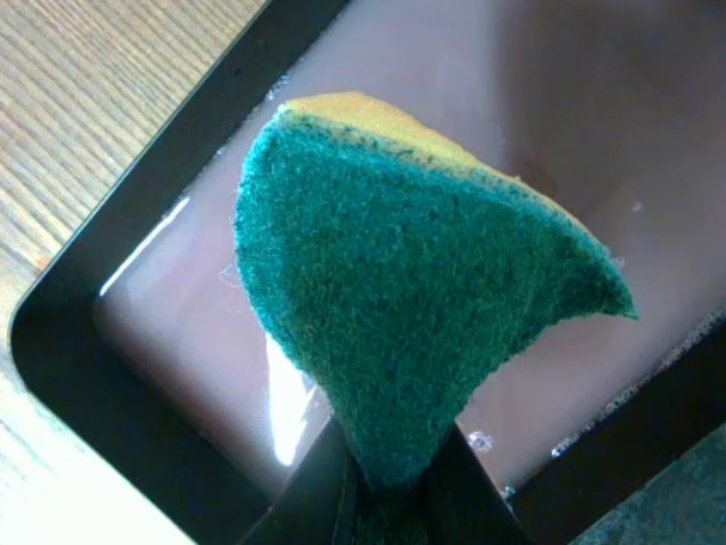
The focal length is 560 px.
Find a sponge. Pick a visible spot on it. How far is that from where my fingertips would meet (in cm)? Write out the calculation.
Where the fingertips would meet: at (383, 434), depth ≈ 9.5 cm
Sponge: at (414, 263), depth ≈ 6.6 cm
Ahead = object depth − fingertip depth = 6.6 − 9.5 = -2.9 cm
Right of the fingertips ≈ 0.4 cm
Down from the fingertips ≈ -3.1 cm
Straight-line distance = √(ahead² + right² + down²) = √((-2.9)² + 0.4² + (-3.1)²) = 4.3 cm
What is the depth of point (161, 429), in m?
0.22
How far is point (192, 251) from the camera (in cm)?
21.6
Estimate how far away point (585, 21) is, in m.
0.19
